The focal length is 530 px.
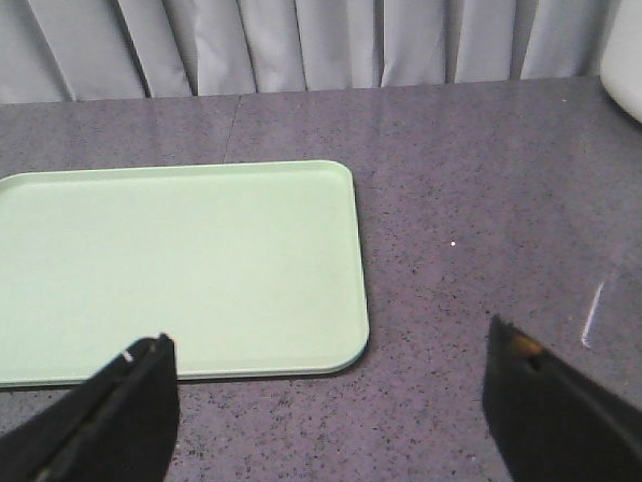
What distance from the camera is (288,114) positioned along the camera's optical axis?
0.68 metres

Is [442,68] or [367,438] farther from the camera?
[442,68]

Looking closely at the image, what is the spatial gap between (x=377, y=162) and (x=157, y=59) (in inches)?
13.75

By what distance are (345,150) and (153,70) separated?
0.31 metres

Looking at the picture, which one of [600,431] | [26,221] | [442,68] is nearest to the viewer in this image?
[600,431]

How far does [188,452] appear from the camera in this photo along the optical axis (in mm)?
334

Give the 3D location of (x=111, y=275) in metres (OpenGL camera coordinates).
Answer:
(-0.177, -0.029, -0.449)

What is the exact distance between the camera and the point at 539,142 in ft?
1.94

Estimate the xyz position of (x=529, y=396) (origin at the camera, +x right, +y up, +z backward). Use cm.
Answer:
(3.6, -2.7, -9.4)

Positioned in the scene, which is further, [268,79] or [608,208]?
[268,79]

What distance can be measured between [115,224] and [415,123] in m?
0.36

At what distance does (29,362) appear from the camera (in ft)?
1.27

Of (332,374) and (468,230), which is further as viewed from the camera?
(468,230)

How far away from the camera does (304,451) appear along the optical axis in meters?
0.33

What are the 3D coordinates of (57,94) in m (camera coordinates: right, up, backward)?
(-0.368, 0.205, -0.738)

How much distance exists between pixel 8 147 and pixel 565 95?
694 millimetres

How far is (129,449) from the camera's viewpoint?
93mm

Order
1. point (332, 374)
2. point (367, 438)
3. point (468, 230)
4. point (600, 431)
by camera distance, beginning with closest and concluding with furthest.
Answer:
point (600, 431) → point (367, 438) → point (332, 374) → point (468, 230)

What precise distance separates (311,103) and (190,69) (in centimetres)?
18.0

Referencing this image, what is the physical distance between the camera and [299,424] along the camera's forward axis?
344 millimetres

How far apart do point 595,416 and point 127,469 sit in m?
0.07

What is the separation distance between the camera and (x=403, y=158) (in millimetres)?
582

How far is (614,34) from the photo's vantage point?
61.4cm
